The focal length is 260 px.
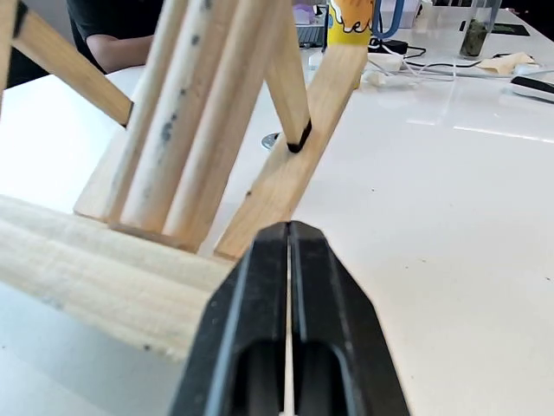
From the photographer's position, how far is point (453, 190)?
28.4 cm

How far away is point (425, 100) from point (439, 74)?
165mm

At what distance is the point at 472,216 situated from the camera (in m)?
0.253

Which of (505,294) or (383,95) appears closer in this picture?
(505,294)

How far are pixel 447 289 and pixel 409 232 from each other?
0.059m

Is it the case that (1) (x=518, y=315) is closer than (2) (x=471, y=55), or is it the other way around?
(1) (x=518, y=315)

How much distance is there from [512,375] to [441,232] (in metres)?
0.118

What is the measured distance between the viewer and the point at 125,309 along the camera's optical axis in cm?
9.1

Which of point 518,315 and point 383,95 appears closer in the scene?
point 518,315

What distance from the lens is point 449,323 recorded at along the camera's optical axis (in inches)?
7.02

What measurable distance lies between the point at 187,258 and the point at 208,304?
40 millimetres

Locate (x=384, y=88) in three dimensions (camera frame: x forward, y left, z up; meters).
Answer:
(0.538, -0.213, 0.270)

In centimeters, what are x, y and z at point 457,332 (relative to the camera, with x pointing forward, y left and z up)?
(17.4, -11.7, -7.3)

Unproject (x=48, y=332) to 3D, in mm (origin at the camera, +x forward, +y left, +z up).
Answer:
(185, 165, -79)

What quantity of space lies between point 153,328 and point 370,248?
7.30 inches

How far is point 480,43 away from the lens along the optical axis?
65.1 centimetres

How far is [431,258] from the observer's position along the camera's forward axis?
218mm

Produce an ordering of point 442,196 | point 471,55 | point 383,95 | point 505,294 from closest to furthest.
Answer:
point 505,294
point 442,196
point 383,95
point 471,55

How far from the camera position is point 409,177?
305mm

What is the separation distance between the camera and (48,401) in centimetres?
15.3

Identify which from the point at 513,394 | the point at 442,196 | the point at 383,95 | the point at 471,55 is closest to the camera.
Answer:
the point at 513,394

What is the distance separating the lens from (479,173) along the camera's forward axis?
1.006 ft

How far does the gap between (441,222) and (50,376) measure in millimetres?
324
